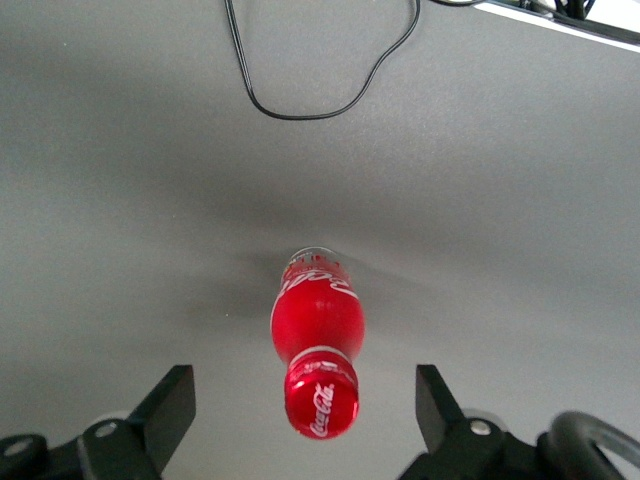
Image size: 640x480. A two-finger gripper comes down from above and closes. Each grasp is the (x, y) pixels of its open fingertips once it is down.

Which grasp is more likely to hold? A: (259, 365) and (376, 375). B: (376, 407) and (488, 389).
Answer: A

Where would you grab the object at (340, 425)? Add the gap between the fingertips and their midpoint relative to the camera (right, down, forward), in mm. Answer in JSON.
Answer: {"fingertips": [[261, 371], [378, 360]], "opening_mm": 50, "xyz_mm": [-2, 53, 162]}

